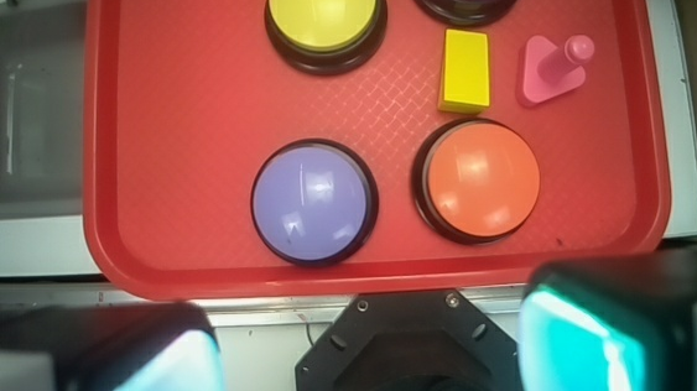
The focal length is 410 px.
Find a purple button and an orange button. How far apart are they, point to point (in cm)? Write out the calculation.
Purple button: pixel (313, 203), depth: about 24.6 cm
Orange button: pixel (478, 180), depth: about 25.1 cm
Difference in the image plane: about 10.1 cm
Depth difference = 25.1 - 24.6 = 0.5 cm
Straight-line distance = sqrt(difference in the image plane^2 + depth difference^2) = sqrt(10.1^2 + 0.5^2) = 10.1 cm
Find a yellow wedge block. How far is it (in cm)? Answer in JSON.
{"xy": [464, 69], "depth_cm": 27.1}
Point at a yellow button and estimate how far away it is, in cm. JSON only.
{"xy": [324, 8], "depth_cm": 25.3}
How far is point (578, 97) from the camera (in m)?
0.291
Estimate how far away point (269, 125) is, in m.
0.284
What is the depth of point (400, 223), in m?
0.284
